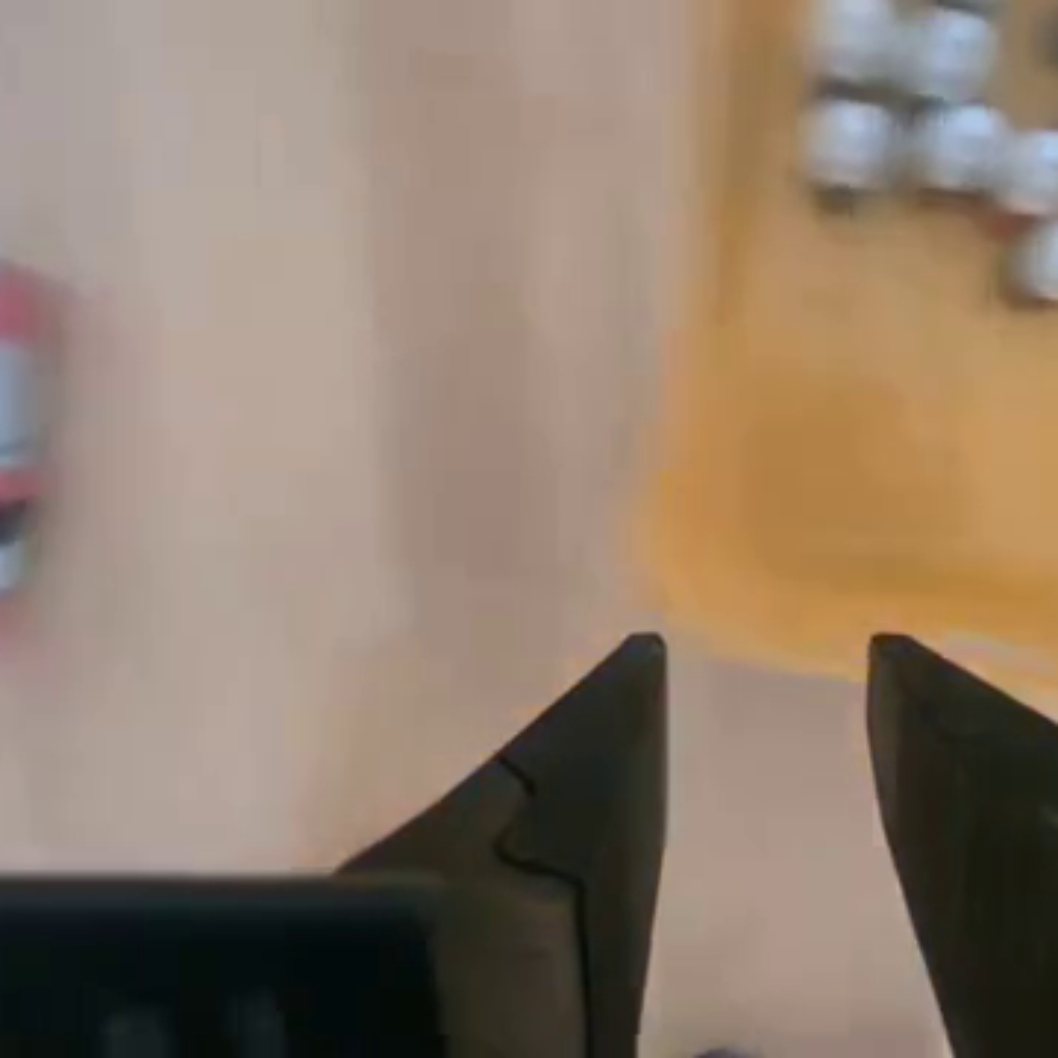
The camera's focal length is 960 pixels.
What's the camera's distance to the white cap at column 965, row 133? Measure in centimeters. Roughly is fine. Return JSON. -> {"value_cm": 24}
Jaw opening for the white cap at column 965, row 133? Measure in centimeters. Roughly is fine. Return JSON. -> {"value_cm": 2}
